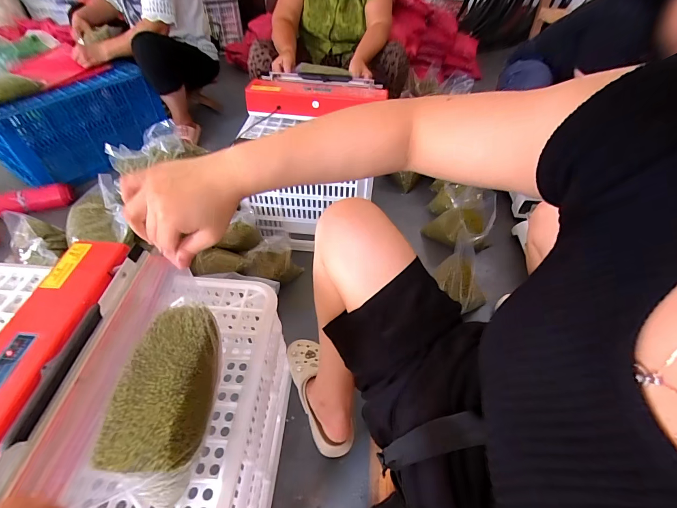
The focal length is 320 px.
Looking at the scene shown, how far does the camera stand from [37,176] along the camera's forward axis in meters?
1.220

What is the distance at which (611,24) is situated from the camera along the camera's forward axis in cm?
100.1

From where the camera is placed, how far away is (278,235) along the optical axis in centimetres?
106.2

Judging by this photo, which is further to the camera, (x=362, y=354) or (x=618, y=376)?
(x=362, y=354)

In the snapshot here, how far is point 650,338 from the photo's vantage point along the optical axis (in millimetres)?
163

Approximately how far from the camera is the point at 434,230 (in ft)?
3.550

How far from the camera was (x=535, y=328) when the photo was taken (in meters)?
0.228

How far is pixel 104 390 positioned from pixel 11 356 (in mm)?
124

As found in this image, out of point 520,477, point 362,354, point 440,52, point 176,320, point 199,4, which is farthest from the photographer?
point 440,52

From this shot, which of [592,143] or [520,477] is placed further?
[520,477]

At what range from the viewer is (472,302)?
36.21 inches

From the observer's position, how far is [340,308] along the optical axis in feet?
1.841

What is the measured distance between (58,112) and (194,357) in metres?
1.331

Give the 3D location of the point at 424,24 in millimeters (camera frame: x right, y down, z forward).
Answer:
(551, -1473, 2085)

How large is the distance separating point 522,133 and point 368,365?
38.4cm

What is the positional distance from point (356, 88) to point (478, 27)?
1816 millimetres

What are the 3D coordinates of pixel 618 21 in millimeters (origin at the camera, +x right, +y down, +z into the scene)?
(865, -716, 999)

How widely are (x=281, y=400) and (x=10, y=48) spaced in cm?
179.0

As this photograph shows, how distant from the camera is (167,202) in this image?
0.313 m

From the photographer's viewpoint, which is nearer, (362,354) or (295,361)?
(362,354)

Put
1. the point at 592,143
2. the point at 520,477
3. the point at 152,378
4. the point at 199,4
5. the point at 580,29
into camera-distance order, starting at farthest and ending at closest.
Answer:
the point at 199,4 → the point at 580,29 → the point at 152,378 → the point at 520,477 → the point at 592,143

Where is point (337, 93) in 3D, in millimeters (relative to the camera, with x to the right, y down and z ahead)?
(-2, -494, 997)

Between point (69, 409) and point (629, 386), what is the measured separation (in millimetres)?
521
